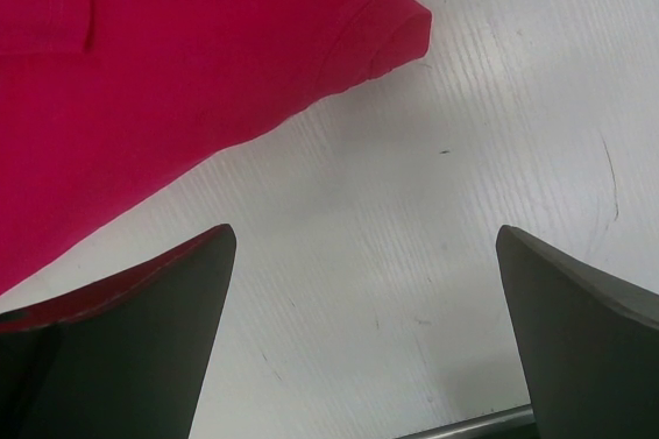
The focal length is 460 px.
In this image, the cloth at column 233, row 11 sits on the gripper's left.
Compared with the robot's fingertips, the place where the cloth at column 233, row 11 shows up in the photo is higher.
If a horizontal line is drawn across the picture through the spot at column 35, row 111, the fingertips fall below it.
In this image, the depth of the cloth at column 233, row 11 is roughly 242 mm.
